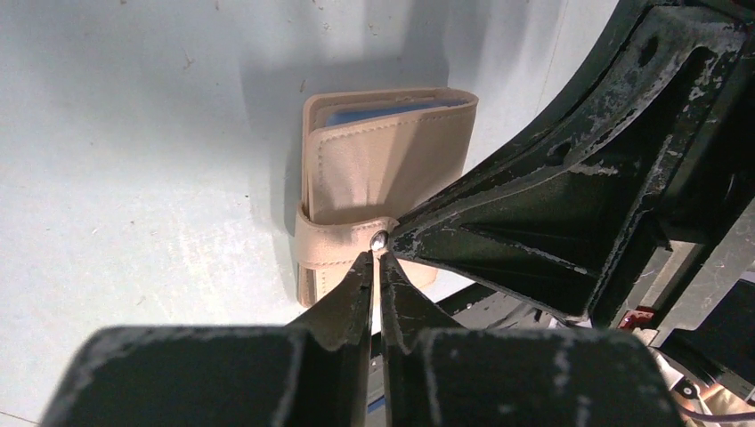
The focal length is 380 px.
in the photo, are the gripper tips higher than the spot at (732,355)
Yep

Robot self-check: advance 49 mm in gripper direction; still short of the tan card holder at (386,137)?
Nope

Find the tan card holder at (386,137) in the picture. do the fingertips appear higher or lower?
Lower

